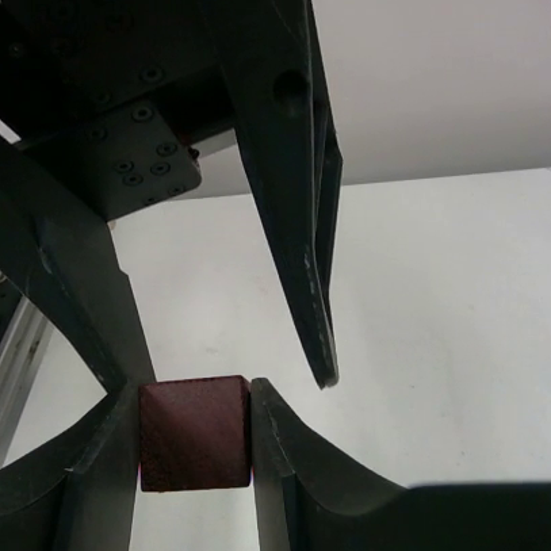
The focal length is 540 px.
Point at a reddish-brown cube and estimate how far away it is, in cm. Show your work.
Location: (194, 419)
Edges: (193, 379), (196, 488)
Apparent size = sqrt((196 - 193)^2 + (488 - 379)^2) = 109 px
Actual size: about 2.9 cm
Depth = focal length * actual size / apparent size = 540 * 2.9 / 109 = 14.4 cm
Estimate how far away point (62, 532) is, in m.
0.072
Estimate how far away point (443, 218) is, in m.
0.594
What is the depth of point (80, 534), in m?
0.081
